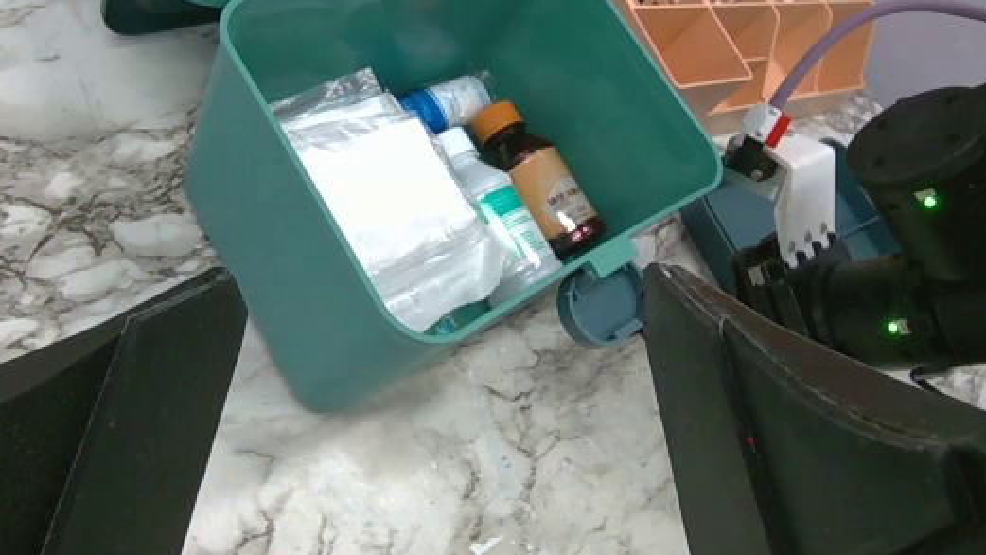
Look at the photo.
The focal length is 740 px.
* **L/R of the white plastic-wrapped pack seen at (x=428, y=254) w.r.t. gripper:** Left
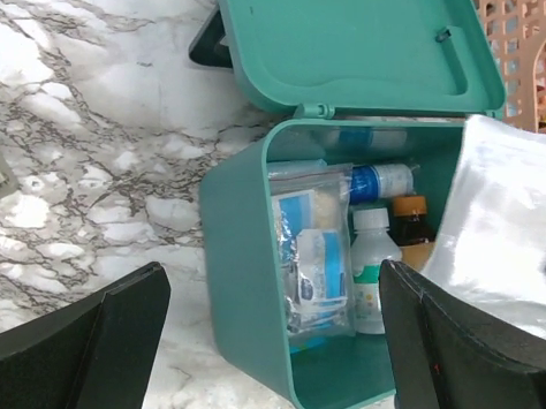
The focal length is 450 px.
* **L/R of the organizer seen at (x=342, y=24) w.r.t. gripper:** Right
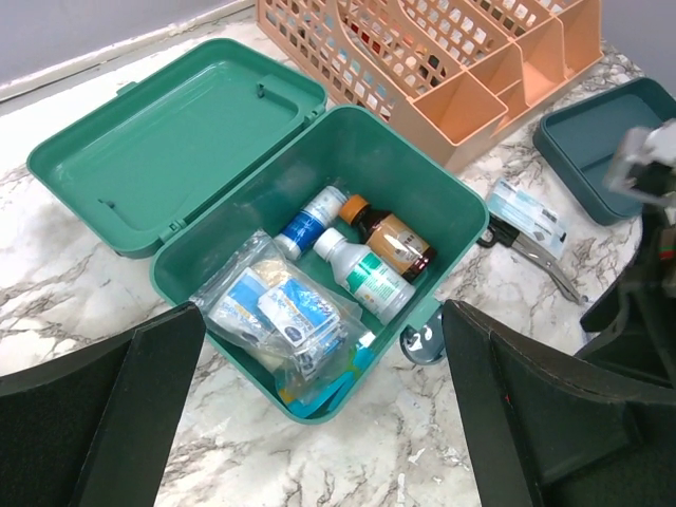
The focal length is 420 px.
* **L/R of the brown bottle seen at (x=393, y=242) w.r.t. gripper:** Right
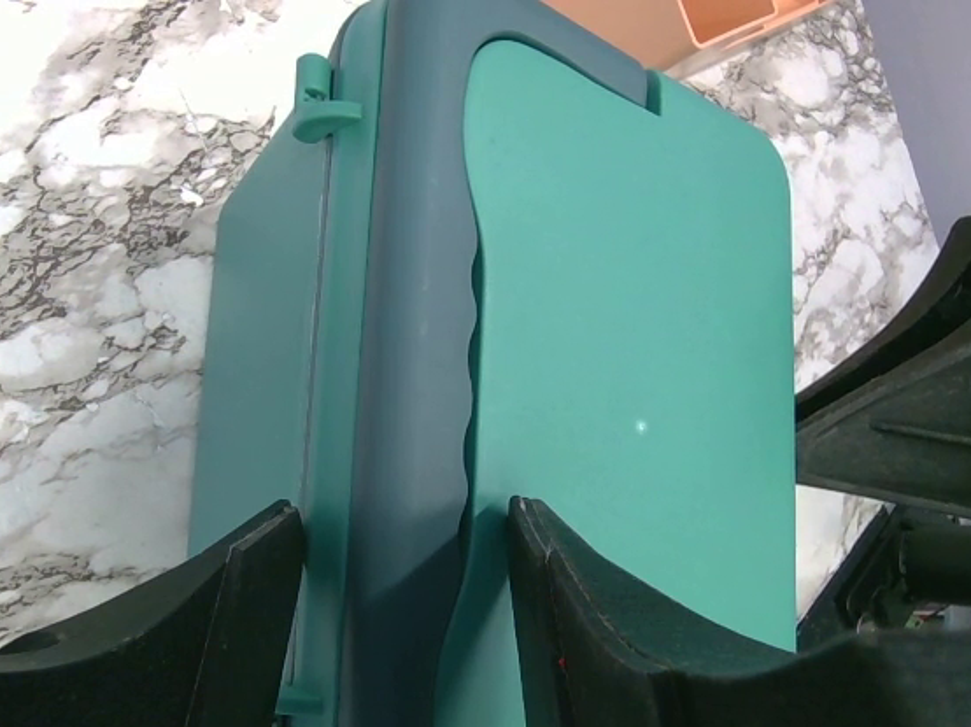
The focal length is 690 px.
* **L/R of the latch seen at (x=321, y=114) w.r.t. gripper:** Left
